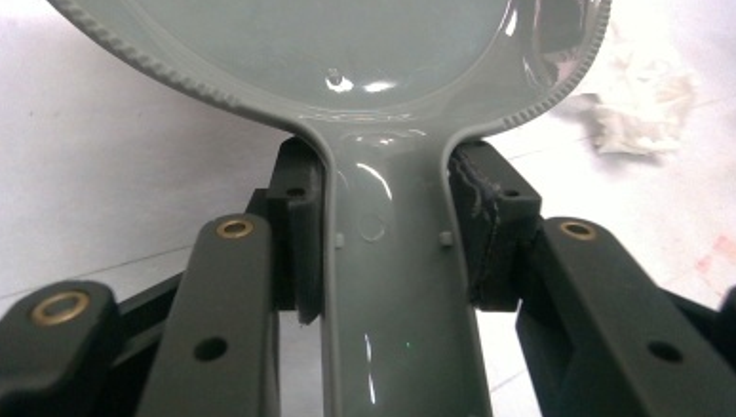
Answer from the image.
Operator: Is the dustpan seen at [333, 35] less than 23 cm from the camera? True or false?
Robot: true
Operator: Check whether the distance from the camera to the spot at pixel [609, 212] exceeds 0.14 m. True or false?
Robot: true
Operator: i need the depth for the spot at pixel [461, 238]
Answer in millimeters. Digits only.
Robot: 93
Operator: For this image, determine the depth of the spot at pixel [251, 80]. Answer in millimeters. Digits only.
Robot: 109
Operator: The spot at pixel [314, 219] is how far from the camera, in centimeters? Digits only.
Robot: 8.2
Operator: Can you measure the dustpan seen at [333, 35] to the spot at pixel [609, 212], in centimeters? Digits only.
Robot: 18.7
